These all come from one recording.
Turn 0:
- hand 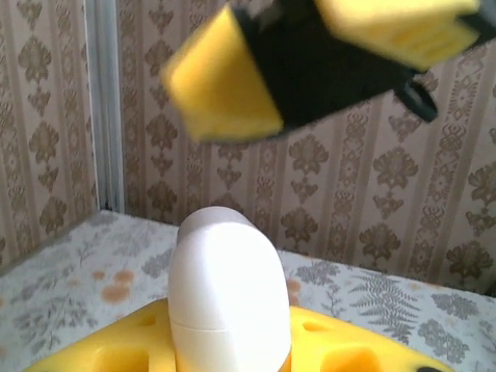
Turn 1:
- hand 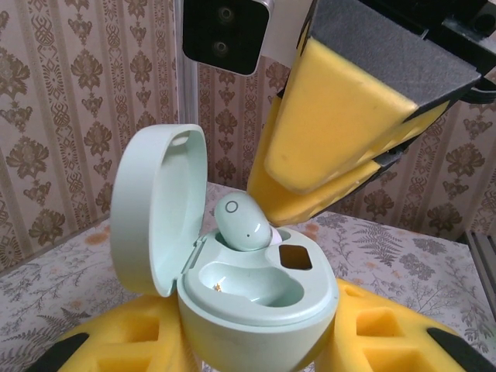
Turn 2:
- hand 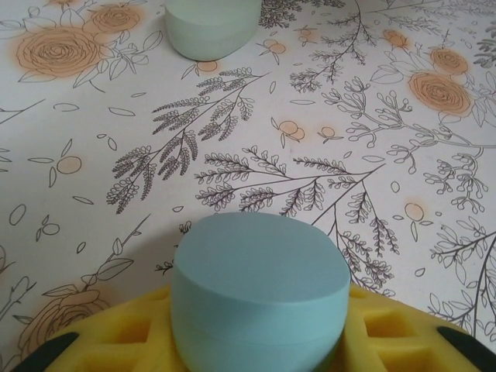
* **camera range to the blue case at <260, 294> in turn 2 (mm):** 52
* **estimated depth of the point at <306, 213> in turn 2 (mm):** 126
